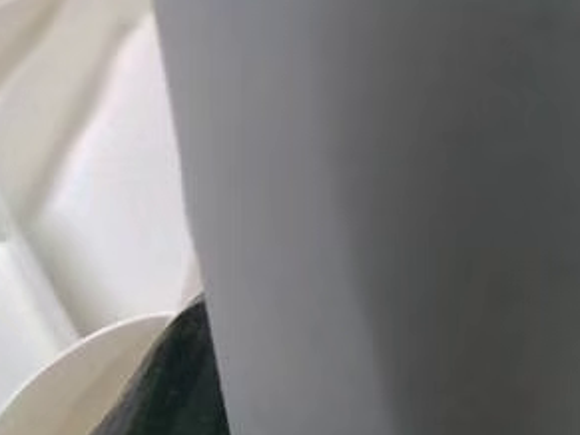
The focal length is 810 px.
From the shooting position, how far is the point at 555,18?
0.042 m

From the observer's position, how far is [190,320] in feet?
0.224

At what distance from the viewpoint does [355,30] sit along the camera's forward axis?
0.045m

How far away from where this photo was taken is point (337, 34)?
1.80 inches

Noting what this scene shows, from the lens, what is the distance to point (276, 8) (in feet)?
0.155

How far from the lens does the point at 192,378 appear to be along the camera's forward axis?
0.211ft

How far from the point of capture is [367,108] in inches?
1.86
